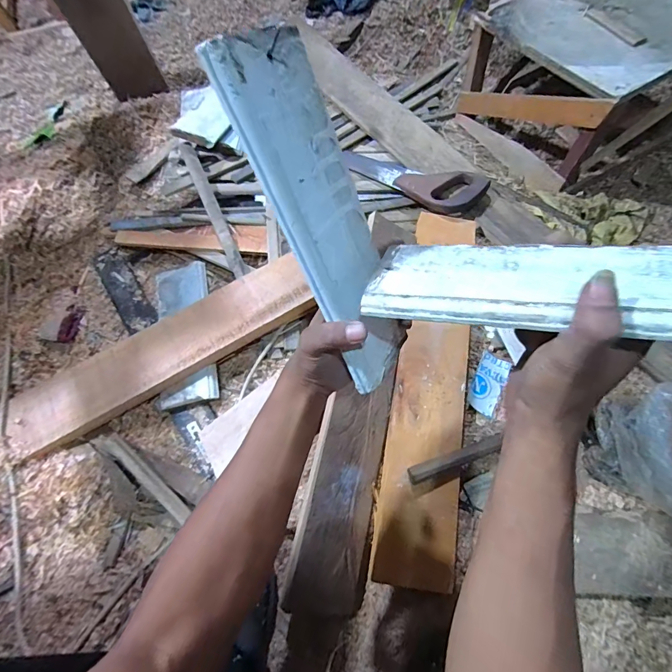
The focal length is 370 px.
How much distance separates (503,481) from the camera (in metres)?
0.267

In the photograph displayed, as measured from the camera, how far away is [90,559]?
0.499m

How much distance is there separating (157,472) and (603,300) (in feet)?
1.865

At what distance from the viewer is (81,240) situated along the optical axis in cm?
73.9

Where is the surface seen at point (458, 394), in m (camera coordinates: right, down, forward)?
(0.183, 0.087, 0.552)

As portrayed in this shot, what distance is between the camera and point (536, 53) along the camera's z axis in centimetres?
59.3

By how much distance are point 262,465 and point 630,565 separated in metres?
0.478

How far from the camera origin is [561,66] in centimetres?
57.1

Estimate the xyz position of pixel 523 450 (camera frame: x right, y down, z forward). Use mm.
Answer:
(132, 80, 258)

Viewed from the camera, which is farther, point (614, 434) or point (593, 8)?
point (593, 8)

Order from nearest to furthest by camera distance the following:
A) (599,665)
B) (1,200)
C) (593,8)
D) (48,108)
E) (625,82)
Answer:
(599,665) → (625,82) → (593,8) → (1,200) → (48,108)

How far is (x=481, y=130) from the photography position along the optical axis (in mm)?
786

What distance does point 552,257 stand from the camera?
10.37 inches

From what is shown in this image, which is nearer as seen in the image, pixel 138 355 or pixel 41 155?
pixel 138 355

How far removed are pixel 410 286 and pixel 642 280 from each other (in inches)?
5.57

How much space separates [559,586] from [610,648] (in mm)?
358

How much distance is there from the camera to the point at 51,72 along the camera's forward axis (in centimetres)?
100.7

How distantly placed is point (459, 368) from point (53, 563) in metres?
0.629

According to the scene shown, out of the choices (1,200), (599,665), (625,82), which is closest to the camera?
(599,665)

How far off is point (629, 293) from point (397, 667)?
49.4 cm

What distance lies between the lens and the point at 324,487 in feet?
1.603

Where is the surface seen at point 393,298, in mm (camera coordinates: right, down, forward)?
(42, -27, 266)

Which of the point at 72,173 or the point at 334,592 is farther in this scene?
the point at 72,173
